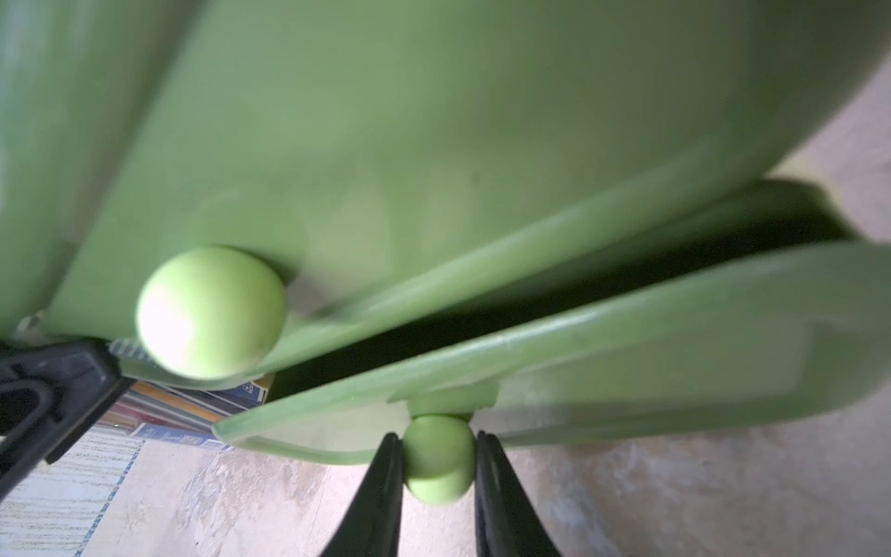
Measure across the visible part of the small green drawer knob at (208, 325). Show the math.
Actual size ≈ 2.2 cm
Opposite edges: (198, 379), (224, 248)
Size in pixels = √((224 - 198)² + (379 - 248)²) = 134 px
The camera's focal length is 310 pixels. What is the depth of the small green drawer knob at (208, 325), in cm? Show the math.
Depth = focal length × actual size / size in pixels = 310 × 2.2 / 134 = 5.1 cm
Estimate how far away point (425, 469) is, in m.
0.086
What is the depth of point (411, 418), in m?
0.098
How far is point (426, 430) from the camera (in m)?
0.090
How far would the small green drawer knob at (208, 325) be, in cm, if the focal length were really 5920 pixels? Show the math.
Depth = focal length × actual size / size in pixels = 5920 × 2.2 / 134 = 97.2 cm
